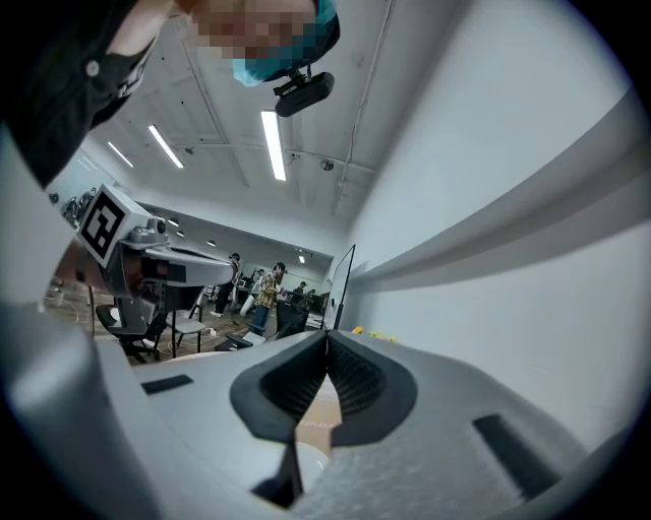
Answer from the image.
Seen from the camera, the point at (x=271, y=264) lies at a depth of four hundred sixty-three centimetres.
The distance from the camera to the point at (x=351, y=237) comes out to two hundred seventy-three centimetres.
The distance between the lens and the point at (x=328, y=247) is three hundred thirty-nine centimetres.
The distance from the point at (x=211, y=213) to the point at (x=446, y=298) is four hundred seventy-three centimetres.
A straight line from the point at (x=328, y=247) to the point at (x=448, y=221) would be two hundred ninety-four centimetres long.
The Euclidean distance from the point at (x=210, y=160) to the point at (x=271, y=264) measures three hundred thirty-six centimetres.
